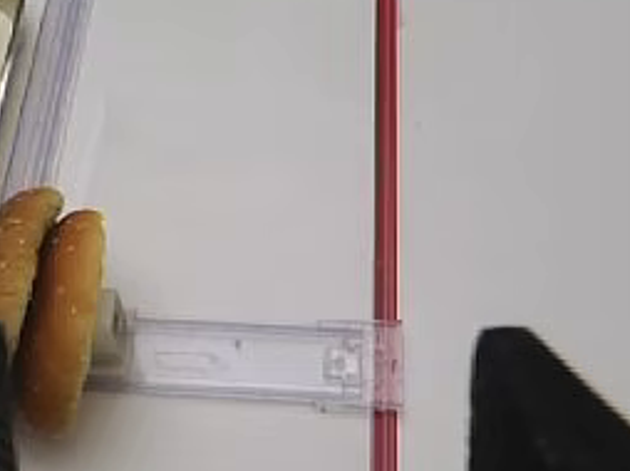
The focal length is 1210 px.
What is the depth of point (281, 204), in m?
0.562
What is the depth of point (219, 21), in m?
0.632
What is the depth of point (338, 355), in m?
0.515
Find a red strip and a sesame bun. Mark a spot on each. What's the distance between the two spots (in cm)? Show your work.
Red strip: at (388, 16), depth ≈ 62.7 cm
Sesame bun: at (55, 343), depth ≈ 44.6 cm
Gap in the image plane ≈ 19.5 cm
Depth gap = 62.7 − 44.6 = 18.1 cm
Distance = √(gap in the image plane² + depth gap²) = √(19.5² + 18.1²) = 26.6 cm
